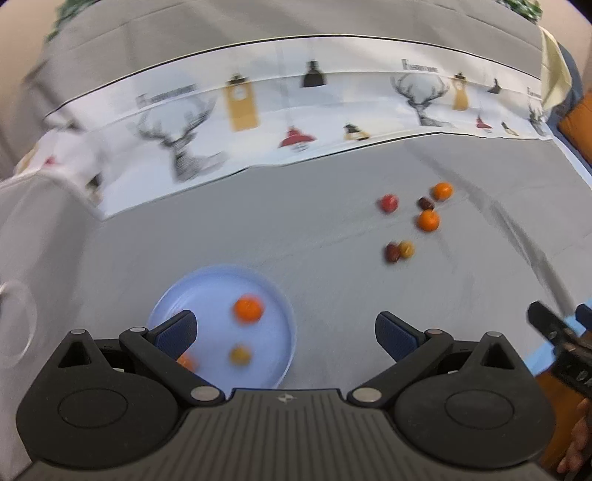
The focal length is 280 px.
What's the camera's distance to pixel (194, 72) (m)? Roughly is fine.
Depth: 0.47 m.
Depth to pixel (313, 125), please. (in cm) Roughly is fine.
59 cm from the camera.
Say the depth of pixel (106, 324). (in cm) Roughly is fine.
Approximately 34 cm.
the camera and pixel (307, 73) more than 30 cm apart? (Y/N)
Y
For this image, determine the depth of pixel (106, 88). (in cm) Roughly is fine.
Looks like 42 cm.
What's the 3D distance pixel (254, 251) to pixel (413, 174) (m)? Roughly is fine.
That's roughly 0.36 m.
